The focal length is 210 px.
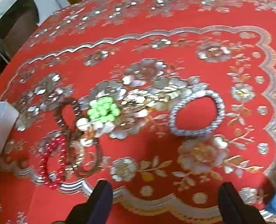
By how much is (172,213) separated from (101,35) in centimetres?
35.9

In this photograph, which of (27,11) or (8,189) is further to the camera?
(27,11)

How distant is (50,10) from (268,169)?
1153 millimetres

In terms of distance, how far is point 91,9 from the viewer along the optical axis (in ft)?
1.763

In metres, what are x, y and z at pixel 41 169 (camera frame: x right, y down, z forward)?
(-0.133, 0.074, 0.262)

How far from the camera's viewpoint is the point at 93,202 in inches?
3.75

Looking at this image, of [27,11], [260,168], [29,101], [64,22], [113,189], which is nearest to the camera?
[260,168]

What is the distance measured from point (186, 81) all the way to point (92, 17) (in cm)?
35.9

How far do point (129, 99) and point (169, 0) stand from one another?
27.4 centimetres

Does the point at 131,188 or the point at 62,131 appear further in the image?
the point at 62,131

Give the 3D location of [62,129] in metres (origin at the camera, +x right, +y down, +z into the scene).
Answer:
(-0.107, 0.023, 0.288)

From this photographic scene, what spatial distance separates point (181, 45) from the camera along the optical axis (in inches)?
11.81

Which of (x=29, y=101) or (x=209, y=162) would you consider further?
(x=29, y=101)

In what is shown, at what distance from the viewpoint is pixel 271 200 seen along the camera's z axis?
122 mm

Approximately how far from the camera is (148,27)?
363 millimetres

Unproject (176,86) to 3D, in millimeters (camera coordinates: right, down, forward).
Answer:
(46, -32, 256)

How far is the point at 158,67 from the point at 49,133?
0.597 feet

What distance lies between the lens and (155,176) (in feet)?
0.653

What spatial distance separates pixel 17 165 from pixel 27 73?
248 mm

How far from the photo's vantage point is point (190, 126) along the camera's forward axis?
0.710 feet

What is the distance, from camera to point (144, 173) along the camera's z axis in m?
0.205

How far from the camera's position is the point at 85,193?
21.7 cm

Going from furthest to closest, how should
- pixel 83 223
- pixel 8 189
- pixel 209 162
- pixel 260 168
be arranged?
pixel 8 189 → pixel 209 162 → pixel 260 168 → pixel 83 223
